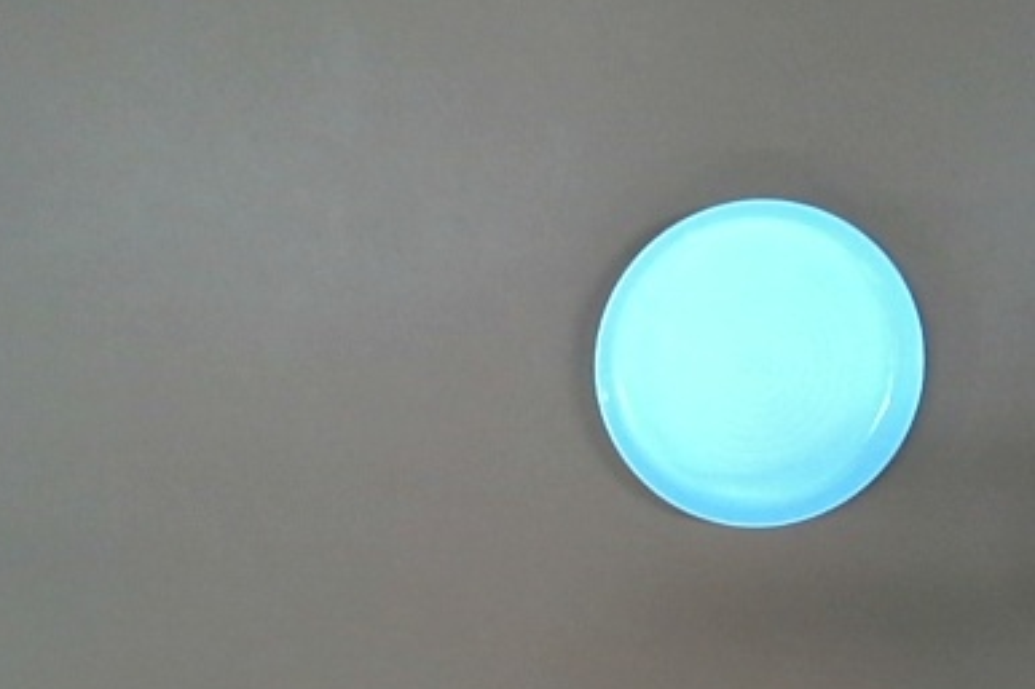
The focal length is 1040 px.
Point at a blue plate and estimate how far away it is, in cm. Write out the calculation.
Location: (762, 344)
Endpoints: (644, 480), (877, 247)
Span in the image = √((877 - 644)² + (480 - 247)²) = 330 px
True span ≈ 18.4 cm
Depth = focal length · true span / span in the image = 1040 · 18.4 / 330 = 58.0 cm
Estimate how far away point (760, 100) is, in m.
0.58
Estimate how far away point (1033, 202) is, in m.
0.58
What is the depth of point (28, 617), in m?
0.66
